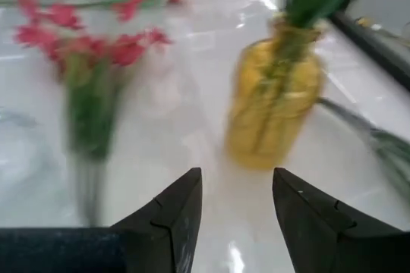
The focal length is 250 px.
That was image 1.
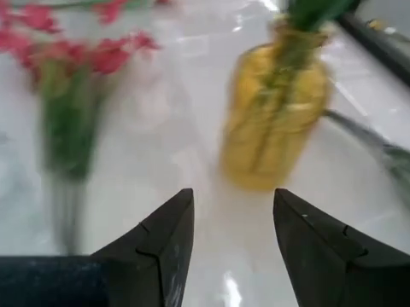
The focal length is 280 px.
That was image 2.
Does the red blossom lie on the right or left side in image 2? left
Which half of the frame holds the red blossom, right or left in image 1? left
